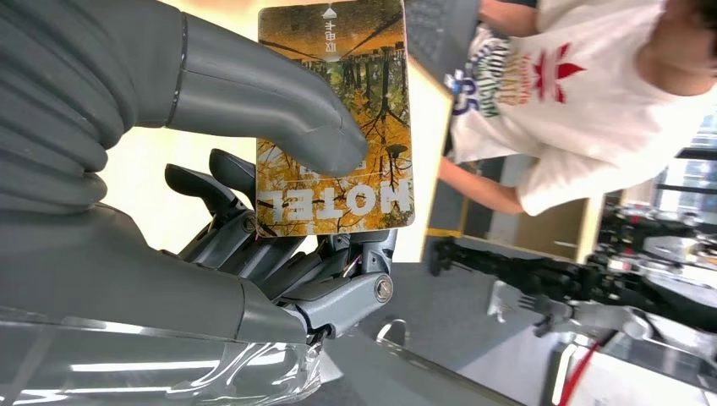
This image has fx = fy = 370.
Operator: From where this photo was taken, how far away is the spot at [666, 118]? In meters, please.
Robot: 0.662 meters
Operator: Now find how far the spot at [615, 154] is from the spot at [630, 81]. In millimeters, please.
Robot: 138 millimeters
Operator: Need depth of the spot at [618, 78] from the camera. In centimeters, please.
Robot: 70.2 centimeters
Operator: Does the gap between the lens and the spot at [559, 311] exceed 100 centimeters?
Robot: Yes
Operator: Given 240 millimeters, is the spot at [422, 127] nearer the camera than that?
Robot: No
